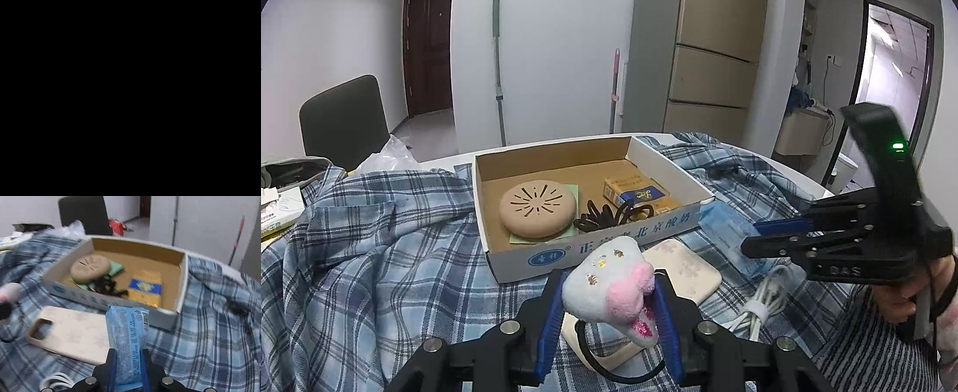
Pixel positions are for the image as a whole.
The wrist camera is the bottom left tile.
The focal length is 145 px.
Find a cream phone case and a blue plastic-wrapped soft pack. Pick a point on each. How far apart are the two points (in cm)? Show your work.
Cream phone case: at (72, 333), depth ≈ 18.5 cm
Blue plastic-wrapped soft pack: at (127, 338), depth ≈ 12.7 cm
Gap across the image ≈ 7.3 cm
Depth gap = 18.5 - 12.7 = 5.8 cm
Total distance = sqrt(gap across the image^2 + depth gap^2) = sqrt(7.3^2 + 5.8^2) = 9.3 cm
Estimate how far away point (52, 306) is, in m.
0.217
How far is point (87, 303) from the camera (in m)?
0.222
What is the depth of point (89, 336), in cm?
18.2
